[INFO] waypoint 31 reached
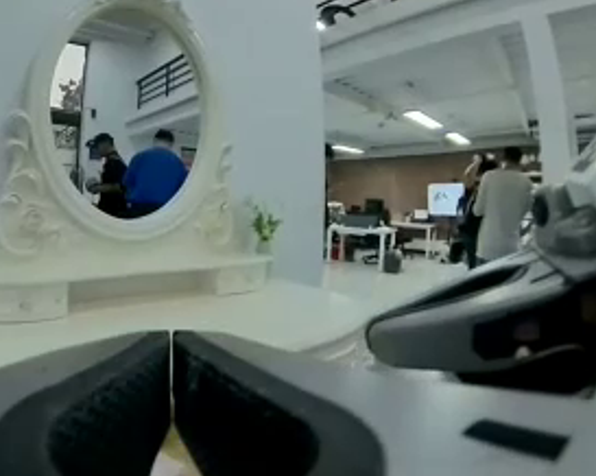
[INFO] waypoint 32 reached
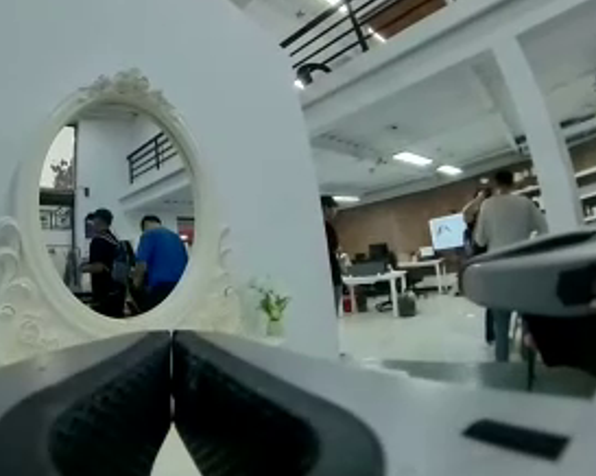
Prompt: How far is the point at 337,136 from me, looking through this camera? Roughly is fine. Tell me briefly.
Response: The depth of the point at 337,136 is 4.4 m.

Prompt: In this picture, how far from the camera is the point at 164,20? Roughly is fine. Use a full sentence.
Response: Seen from the camera, the point at 164,20 lies at a depth of 0.9 m.

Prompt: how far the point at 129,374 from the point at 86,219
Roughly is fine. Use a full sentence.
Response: Measured point to point, the point at 129,374 and the point at 86,219 are 0.8 m apart.

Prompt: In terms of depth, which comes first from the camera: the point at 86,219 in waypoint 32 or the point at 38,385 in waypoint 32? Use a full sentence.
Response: Comparing the point at 86,219 in waypoint 32 with the point at 38,385 in waypoint 32, the nearer to the camera is the point at 38,385 in waypoint 32.

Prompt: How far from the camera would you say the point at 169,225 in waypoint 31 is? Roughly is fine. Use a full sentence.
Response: Measured from the camera, the point at 169,225 in waypoint 31 is 0.8 m away.

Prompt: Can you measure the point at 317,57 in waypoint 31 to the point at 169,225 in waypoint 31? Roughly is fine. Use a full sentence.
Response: The straight-line distance between the point at 317,57 in waypoint 31 and the point at 169,225 in waypoint 31 is 1.1 m.

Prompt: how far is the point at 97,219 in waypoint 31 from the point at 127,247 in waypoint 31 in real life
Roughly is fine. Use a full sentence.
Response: The straight-line distance between the point at 127,247 in waypoint 31 and the point at 97,219 in waypoint 31 is 0.1 m.

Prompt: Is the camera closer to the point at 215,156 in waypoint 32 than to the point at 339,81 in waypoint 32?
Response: yes

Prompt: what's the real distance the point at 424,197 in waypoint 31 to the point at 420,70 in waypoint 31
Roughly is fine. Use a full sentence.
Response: Measured point to point, the point at 424,197 in waypoint 31 and the point at 420,70 in waypoint 31 are 4.5 m apart.

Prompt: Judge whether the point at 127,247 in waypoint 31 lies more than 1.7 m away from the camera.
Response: no

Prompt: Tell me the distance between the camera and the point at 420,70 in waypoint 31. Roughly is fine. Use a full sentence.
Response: Seen from the camera, the point at 420,70 in waypoint 31 lies at a depth of 3.7 m.

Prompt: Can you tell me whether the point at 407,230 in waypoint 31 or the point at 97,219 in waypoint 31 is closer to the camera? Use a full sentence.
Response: Looking at the point at 407,230 in waypoint 31 and the point at 97,219 in waypoint 31, the camera sits closer to the point at 97,219 in waypoint 31.

